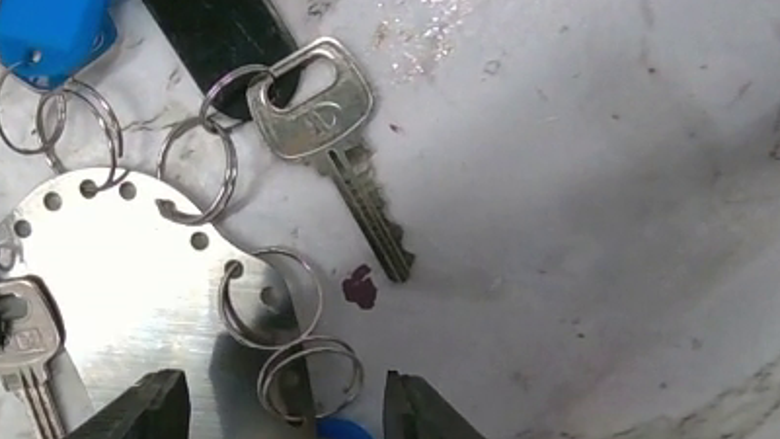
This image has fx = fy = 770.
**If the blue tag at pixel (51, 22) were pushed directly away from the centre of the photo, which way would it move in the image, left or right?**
left

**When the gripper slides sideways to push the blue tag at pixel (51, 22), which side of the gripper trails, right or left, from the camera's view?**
right

